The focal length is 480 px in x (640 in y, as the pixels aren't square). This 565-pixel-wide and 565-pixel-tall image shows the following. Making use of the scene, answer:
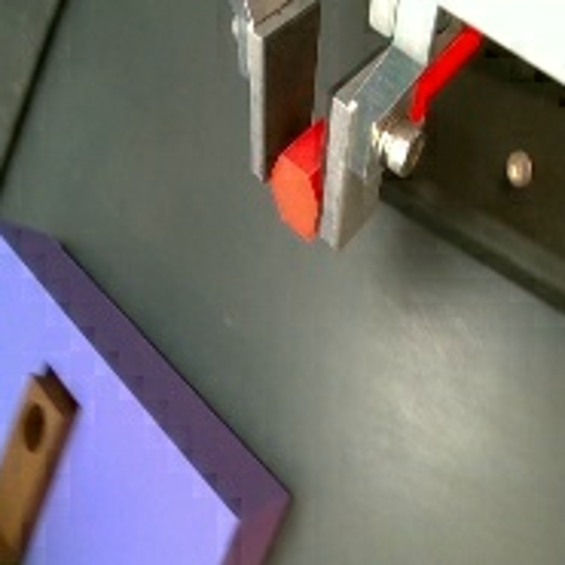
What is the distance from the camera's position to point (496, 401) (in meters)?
0.205

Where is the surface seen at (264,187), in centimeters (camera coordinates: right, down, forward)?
(-1.0, -4.0, 27.0)

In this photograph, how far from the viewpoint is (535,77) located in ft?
0.669

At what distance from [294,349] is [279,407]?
0.080 feet

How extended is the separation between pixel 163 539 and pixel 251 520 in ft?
0.133

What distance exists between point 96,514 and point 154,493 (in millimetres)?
38

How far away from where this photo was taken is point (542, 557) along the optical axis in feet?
0.626

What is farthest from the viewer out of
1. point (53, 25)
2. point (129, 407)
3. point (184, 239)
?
point (53, 25)

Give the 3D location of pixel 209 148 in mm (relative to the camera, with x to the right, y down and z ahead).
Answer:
(-45, -61, 291)

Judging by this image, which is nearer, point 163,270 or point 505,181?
point 505,181

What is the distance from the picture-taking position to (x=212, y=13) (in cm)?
30.1

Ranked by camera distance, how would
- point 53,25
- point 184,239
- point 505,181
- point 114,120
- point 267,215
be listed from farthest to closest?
point 53,25 > point 114,120 > point 184,239 > point 267,215 > point 505,181

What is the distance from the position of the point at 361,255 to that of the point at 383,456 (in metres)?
0.073

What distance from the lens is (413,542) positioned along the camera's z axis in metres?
0.214

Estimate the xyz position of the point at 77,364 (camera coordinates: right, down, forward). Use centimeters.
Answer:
(-10.6, 3.2, 24.7)

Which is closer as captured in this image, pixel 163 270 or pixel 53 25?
pixel 163 270

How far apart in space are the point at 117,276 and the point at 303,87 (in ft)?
0.661

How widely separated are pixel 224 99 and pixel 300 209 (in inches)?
6.06

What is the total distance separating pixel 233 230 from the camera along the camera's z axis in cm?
27.6

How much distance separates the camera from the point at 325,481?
0.772 ft

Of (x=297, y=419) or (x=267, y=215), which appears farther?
(x=267, y=215)

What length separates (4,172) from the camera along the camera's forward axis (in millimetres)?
385

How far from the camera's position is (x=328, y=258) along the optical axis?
0.813ft
